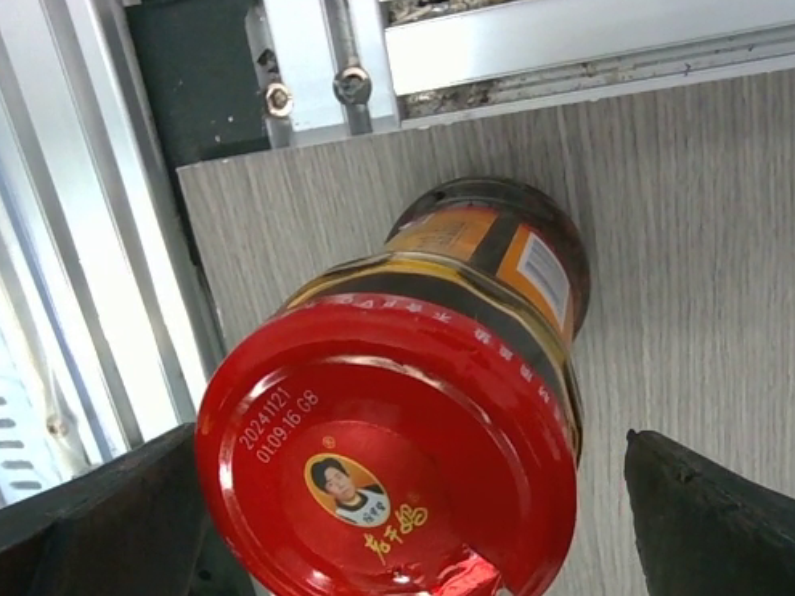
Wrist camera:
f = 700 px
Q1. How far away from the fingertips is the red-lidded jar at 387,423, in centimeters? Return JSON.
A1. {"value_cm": 4.2}

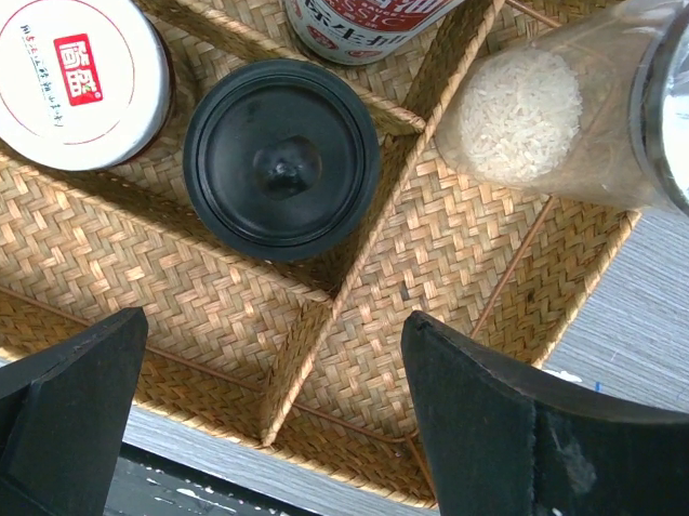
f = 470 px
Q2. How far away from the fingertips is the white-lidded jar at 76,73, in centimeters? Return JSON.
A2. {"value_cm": 9.9}

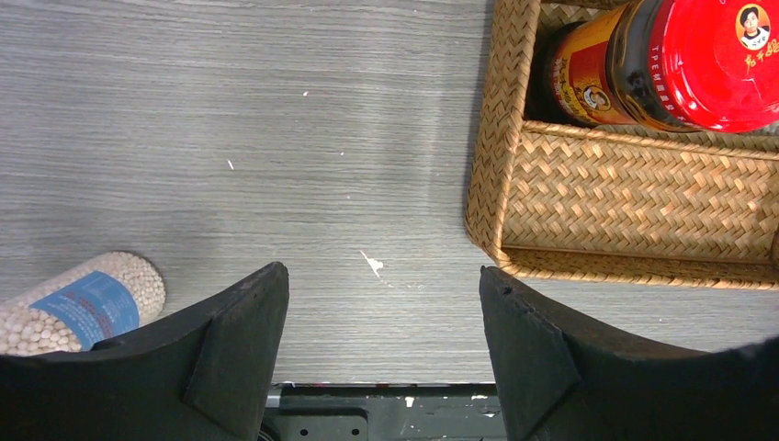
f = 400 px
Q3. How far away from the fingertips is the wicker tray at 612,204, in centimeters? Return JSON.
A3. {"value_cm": 22.2}

